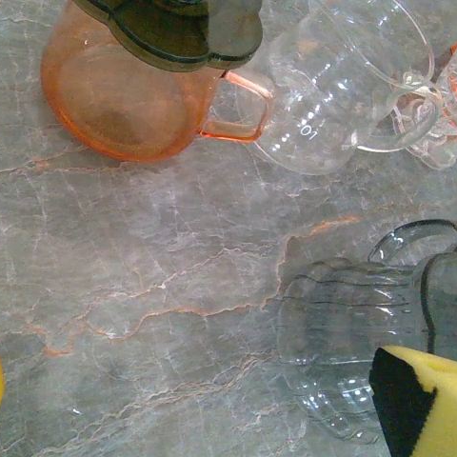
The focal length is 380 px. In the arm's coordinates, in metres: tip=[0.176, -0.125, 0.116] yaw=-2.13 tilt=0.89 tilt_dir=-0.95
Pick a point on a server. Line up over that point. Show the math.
Server: at (366, 325)
Spot straight below the gripper: (95, 367)
Gap right in the picture ≈ 0.117 m
Gap up in the picture ≈ 0.019 m
Picture right, in the arm's axes = (cos(yaw), sin(yaw)) = (cos(-2.13), sin(-2.13)) = (-0.531, -0.848)
Picture up, in the arm's axes = (-sin(yaw), cos(yaw)) = (0.848, -0.531)
Move = gap right * picture right + gap up * picture up = 0.117 * (-0.531, -0.848) + 0.019 * (0.848, -0.531) = (-0.046, -0.109) m
Goal = tip + move = (0.176, -0.125) + (-0.046, -0.109) = (0.130, -0.234) m
Length of the move = sqrt((-0.046)^2 + (-0.109)^2) = 0.118 m
Lined up to begin with (within 0.02 m)? 0.118 >= 0.02, so no
